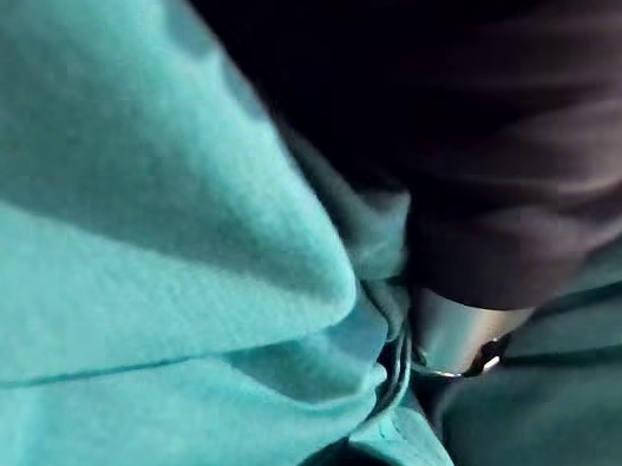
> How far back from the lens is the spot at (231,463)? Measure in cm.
6.5 cm
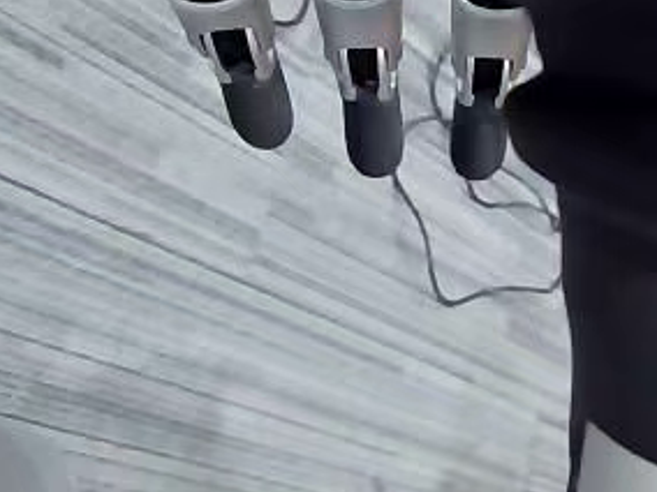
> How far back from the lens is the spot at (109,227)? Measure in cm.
63.2 cm
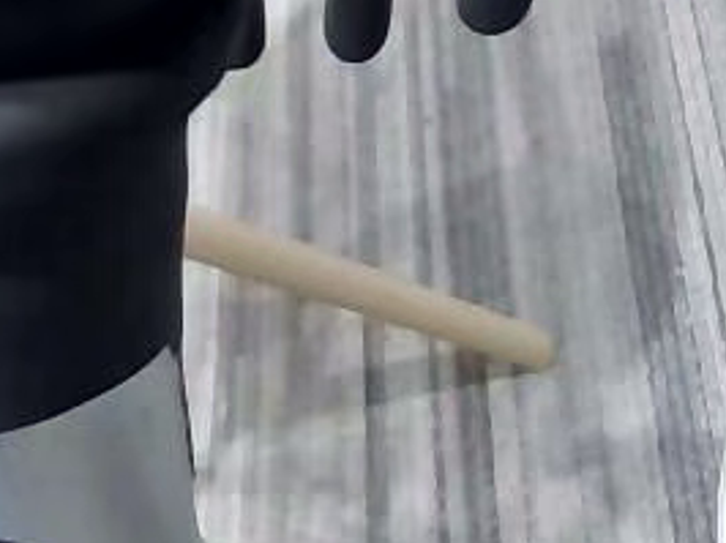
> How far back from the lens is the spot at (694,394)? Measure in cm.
59.9 cm
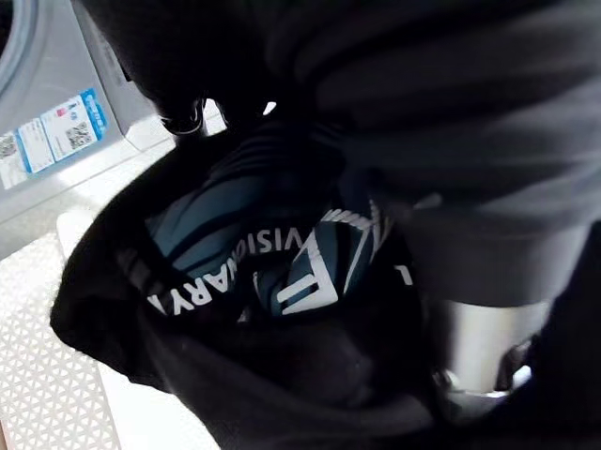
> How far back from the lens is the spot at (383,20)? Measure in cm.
5.2 cm
